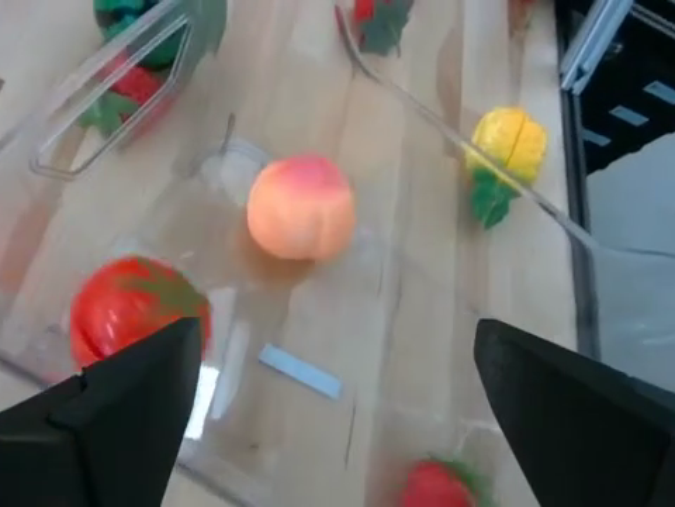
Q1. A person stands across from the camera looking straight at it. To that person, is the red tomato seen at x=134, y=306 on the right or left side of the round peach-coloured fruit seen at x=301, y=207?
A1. Right

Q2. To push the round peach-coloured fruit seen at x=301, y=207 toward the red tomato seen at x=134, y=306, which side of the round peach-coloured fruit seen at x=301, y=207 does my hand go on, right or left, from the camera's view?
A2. Right

